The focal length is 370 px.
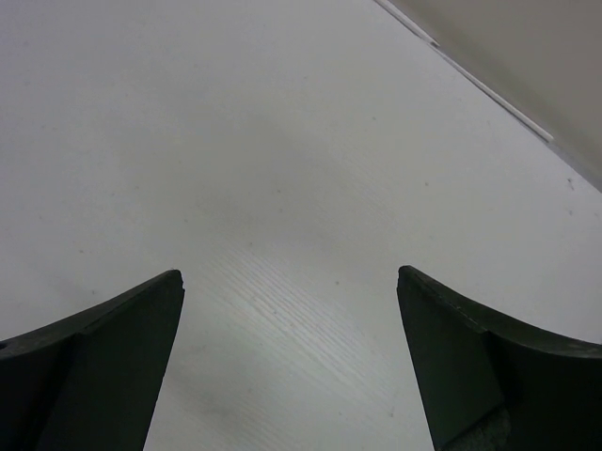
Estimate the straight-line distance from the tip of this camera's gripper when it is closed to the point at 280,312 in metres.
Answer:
0.18

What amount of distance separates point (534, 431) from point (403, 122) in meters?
0.39

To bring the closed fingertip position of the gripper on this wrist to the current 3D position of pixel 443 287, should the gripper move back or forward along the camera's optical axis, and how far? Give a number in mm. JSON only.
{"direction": "back", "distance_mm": 33}

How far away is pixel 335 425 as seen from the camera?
30.9 cm

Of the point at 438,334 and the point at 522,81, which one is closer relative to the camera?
the point at 438,334

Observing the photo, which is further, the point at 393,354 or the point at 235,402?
the point at 393,354

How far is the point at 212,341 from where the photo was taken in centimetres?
30.2

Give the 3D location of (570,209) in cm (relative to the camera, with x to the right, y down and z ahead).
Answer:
(33.0, -2.4, 45.3)

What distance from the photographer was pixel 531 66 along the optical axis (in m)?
0.45

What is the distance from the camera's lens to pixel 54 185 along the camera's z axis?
0.30 m

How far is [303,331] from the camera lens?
32.4 centimetres

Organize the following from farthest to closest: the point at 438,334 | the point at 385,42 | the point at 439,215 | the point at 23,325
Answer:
the point at 385,42, the point at 439,215, the point at 23,325, the point at 438,334

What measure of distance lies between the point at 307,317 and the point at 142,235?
0.16 m

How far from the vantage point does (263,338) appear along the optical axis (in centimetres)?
31.3

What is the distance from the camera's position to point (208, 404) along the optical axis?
0.946 ft

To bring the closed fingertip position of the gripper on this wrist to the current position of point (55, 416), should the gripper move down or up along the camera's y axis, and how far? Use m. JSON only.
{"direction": "down", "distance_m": 0.018}

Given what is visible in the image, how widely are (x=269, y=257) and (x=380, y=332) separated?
0.12m

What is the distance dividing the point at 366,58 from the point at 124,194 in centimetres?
30.6

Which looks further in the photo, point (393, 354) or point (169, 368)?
point (393, 354)

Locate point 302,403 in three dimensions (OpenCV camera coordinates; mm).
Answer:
(0, 146, 307)

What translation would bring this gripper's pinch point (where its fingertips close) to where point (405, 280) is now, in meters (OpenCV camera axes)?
(0.043, 0.000, -0.013)

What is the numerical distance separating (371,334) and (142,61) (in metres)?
0.34

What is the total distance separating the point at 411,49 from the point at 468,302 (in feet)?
1.44

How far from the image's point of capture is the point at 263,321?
31.7 centimetres

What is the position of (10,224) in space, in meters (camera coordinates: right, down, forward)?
(-0.228, -0.003, 0.287)

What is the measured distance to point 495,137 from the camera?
1.483ft

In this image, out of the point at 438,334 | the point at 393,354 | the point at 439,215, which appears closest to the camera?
the point at 438,334
